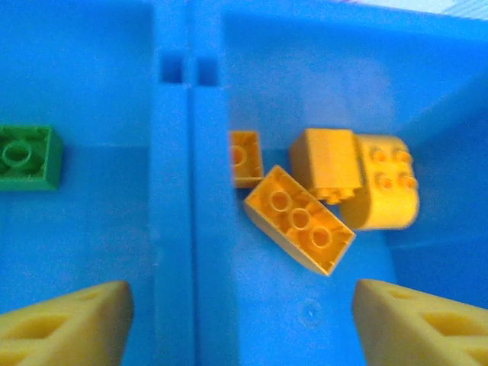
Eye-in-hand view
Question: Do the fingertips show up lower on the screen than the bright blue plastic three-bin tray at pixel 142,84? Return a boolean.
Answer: True.

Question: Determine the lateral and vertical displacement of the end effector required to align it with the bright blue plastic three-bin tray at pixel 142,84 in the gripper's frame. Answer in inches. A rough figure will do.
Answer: The gripper should go 2 inches left and 2 inches up.

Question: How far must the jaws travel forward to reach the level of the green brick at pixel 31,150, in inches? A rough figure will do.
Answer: 3 inches along the approach axis.

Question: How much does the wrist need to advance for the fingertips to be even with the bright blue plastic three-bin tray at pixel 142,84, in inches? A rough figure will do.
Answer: About 3 inches, forward only.

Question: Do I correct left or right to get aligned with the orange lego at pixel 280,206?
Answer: Right, that's it.

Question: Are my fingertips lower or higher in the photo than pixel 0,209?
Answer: The fingertips are lower in the photo.

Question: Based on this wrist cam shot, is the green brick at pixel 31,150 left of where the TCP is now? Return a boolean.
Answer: True

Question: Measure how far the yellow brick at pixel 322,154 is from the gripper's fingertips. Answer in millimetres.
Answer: Around 115 millimetres, I'd say.

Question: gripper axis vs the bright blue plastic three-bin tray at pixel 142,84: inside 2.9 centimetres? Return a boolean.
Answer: False

